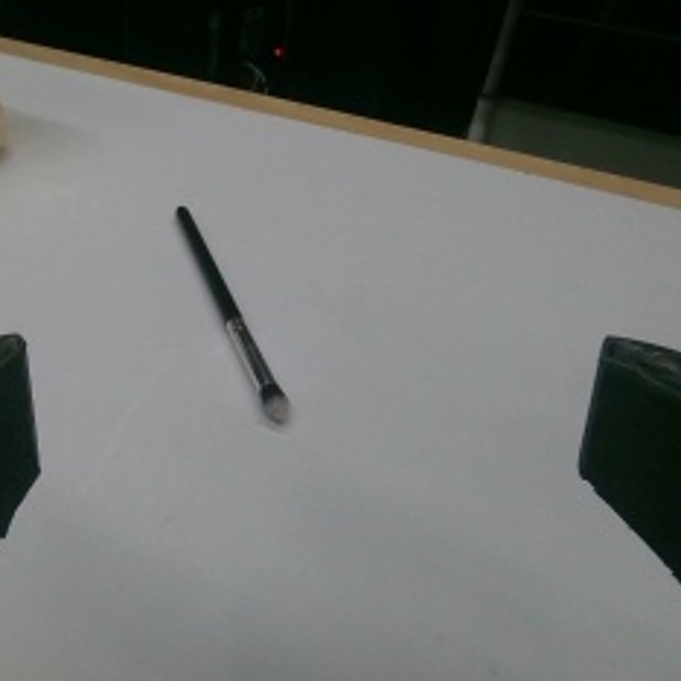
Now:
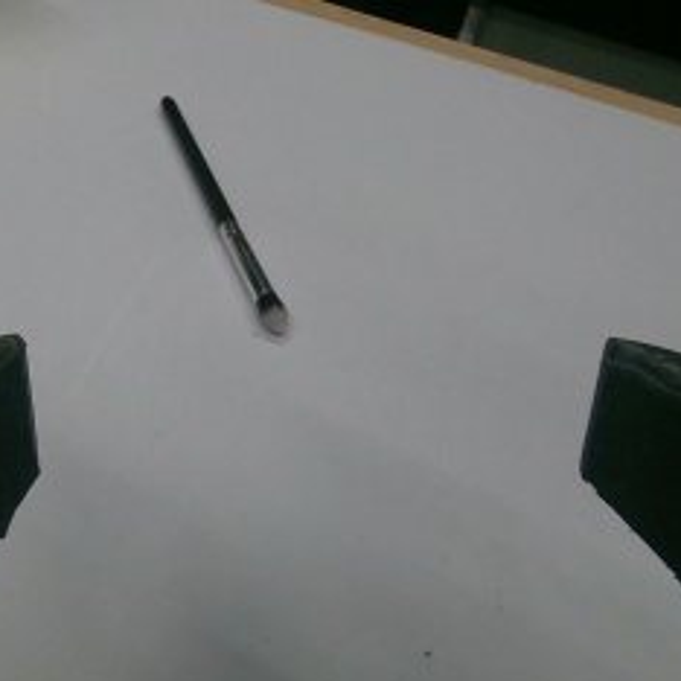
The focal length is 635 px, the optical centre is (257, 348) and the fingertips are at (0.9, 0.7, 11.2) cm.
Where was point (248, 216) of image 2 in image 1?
[251, 312]
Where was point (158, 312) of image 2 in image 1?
[168, 405]
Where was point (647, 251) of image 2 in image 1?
[646, 328]
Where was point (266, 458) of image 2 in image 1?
[267, 540]
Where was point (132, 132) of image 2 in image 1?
[148, 240]
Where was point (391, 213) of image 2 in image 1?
[390, 304]
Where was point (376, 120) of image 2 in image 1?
[380, 218]
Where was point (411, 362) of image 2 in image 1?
[409, 444]
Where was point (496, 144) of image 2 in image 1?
[495, 234]
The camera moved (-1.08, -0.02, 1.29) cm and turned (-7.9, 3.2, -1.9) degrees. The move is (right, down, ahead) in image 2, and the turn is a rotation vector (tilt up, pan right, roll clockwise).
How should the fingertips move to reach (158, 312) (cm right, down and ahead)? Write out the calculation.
In image 1: (168, 405)
Lens distortion: small
With the camera's turn undone = (168, 405) rotated by (7.9, -3.2, 1.9) degrees = (131, 314)
Parallax in x = 131 − 158 = -27 px
Pixels from centre = 131 − 257 = -126 px
Depth = (focal length × move right − pixels from centre × move ahead) ÷ parallax = (635 × (-1.08) − (-126) × 1.29) ÷ (-27) = (-685.8 − (-162.54)) ÷ (-27) = -523.26 ÷ (-27) = 19.4 cm
Right of the camera = (x − centre x) × depth ÷ focal length = (158 − 257) × 19.4 ÷ 635 = -3.0 cm
Down from the camera = (y − centre y) × depth ÷ focal length = (312 − 348) × 19.4 ÷ 635 = -1.1 cm
Offset = (right, down, depth) − fingertips = (-3.0, -1.1, 19.4) − (0.9, 0.7, 11.2) = (-3.9, -1.8, 8.2) cm
Between the fingers? no
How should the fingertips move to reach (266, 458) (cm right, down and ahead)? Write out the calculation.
In image 1: (267, 540)
Lens distortion: small
With the camera's turn undone = (267, 540) rotated by (7.9, -3.2, 1.9) degrees = (227, 447)
Parallax in x = 227 − 266 = -39 px
Pixels from centre = 227 − 257 = -30 px
Depth = (focal length × move right − pixels from centre × move ahead) ÷ parallax = (635 × (-1.08) − (-30) × 1.29) ÷ (-39) = (-685.8 − (-38.7)) ÷ (-39) = -647.1 ÷ (-39) = 16.6 cm
Right of the camera = (x − centre x) × depth ÷ focal length = (266 − 257) × 16.6 ÷ 635 = 0.2 cm
Down from the camera = (y − centre y) × depth ÷ focal length = (458 − 348) × 16.6 ÷ 635 = 2.9 cm
Offset = (right, down, depth) − fingertips = (0.2, 2.9, 16.6) − (0.9, 0.7, 11.2) = (-0.7, 2.2, 5.4) cm
Between the fingers? no
